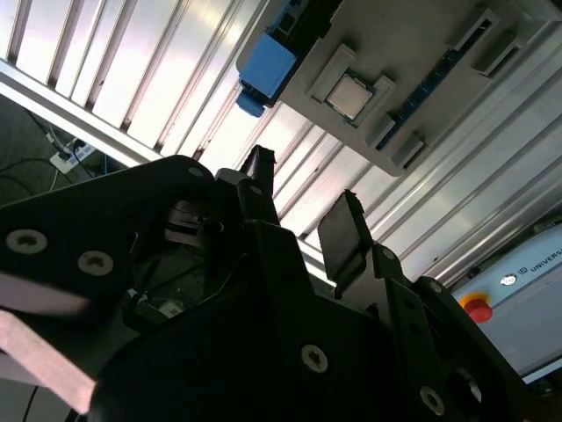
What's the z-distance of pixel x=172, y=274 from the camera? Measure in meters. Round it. about 1.38 metres
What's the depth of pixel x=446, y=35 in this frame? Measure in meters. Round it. about 0.31 metres
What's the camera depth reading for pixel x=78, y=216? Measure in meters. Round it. about 0.07 metres
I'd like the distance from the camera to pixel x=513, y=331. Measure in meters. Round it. about 0.46 metres
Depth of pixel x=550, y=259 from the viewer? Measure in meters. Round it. about 0.39 metres
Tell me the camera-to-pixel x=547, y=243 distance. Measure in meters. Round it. about 0.38 metres
